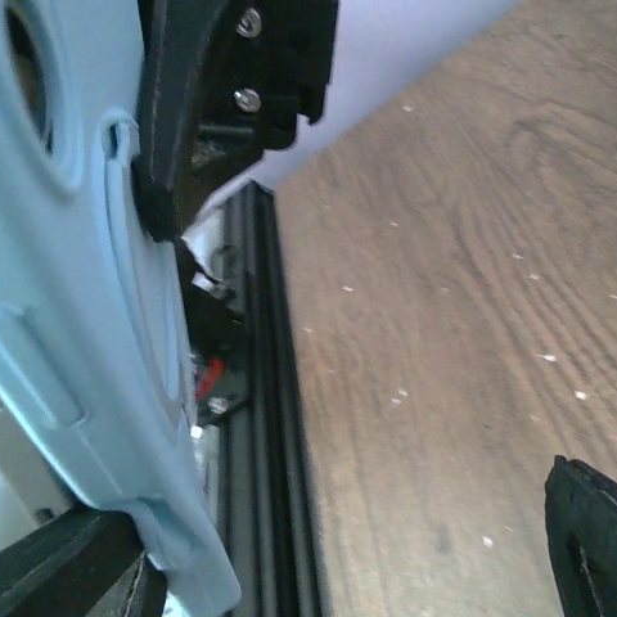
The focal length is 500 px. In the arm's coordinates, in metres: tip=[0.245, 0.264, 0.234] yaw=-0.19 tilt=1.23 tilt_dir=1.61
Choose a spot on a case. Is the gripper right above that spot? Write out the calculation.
Case: at (57, 334)
Spot straight below the gripper: (364, 489)
Offset right in the image ≈ -0.001 m
Offset up in the image ≈ -0.003 m
Image right, in the arm's axes = (cos(yaw), sin(yaw)) = (cos(-0.19), sin(-0.19)) = (0.982, -0.189)
Image up, in the arm's axes = (-sin(yaw), cos(yaw)) = (0.189, 0.982)
Move = offset right * image right + offset up * image up = -0.001 * (0.982, -0.189) + (-0.003) * (0.189, 0.982) = (-0.002, -0.003) m
Goal = tip + move = (0.245, 0.264) + (-0.002, -0.003) = (0.243, 0.261) m
Length of the move = sqrt((-0.002)^2 + (-0.003)^2) = 0.004 m
Lined up (within 0.02 m)? 0.004 < 0.02, so yes
